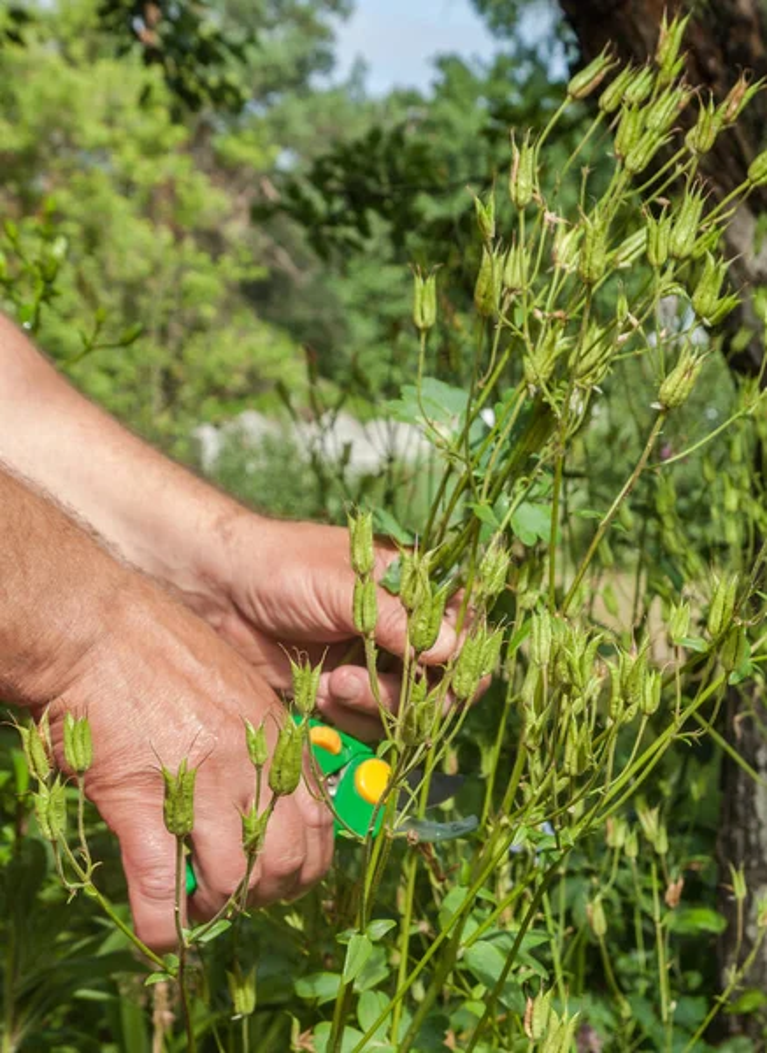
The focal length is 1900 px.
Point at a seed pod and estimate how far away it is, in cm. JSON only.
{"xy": [179, 801], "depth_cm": 57.8}
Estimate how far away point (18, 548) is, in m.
0.686
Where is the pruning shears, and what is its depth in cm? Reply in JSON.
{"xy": [369, 792], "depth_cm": 75.3}
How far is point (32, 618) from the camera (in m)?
0.689
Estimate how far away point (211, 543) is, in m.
0.876
